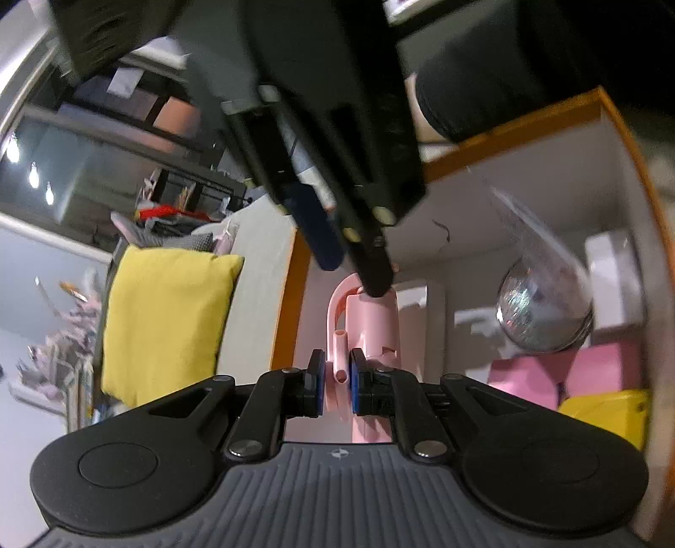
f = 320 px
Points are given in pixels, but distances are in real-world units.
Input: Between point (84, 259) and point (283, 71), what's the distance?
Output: 94.1 inches
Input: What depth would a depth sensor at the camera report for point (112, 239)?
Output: 74.8 inches
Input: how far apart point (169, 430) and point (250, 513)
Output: 1.2 inches
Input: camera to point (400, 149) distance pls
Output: 3.8 inches
